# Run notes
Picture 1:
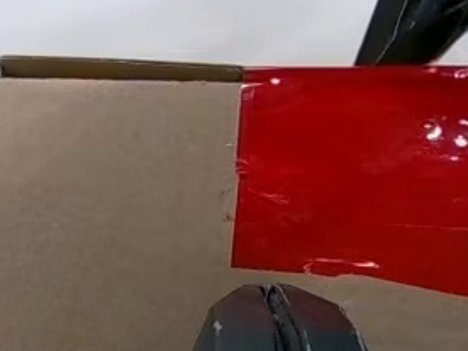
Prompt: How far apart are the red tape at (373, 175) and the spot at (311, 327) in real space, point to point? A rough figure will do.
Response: 4cm.

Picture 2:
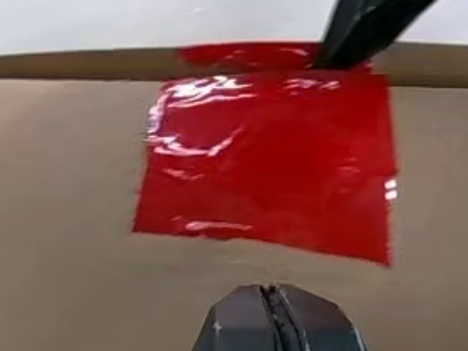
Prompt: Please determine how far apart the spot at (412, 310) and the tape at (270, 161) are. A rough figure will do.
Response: 4cm.

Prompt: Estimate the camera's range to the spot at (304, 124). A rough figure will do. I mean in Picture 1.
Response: 12cm.

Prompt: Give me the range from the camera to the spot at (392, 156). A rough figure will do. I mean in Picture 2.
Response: 12cm.

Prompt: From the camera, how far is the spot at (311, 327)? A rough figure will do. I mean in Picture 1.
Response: 8cm.

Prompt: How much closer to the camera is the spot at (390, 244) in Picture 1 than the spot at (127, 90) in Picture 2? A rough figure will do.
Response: 3cm.

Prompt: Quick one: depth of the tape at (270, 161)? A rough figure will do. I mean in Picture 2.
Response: 12cm.

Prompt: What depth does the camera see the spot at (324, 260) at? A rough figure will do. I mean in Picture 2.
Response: 11cm.

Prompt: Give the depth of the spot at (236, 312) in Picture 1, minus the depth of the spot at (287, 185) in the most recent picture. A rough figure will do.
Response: -3cm.

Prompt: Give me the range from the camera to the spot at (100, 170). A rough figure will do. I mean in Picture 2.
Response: 12cm.

